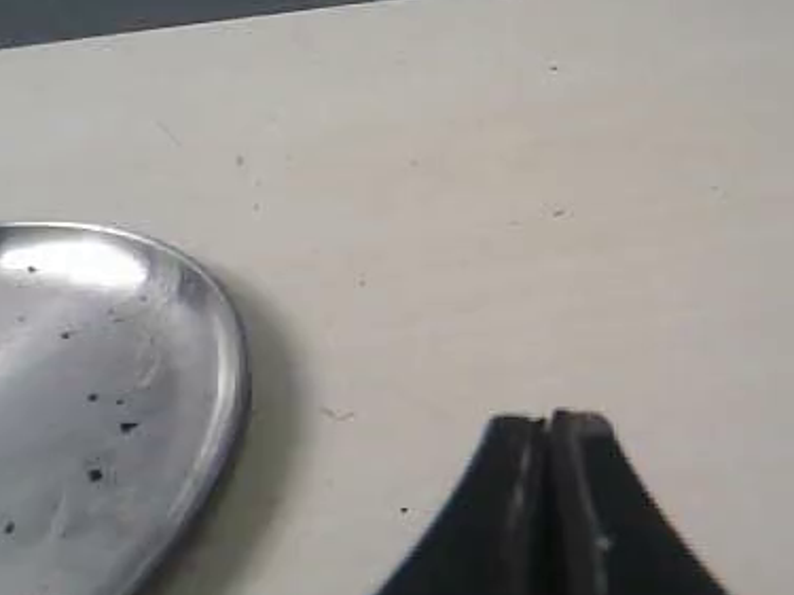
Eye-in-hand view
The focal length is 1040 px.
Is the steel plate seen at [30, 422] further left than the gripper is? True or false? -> true
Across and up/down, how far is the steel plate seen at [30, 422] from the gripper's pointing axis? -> 182 millimeters to the left, 128 millimeters down
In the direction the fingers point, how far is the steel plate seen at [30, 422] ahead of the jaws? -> 223 millimeters
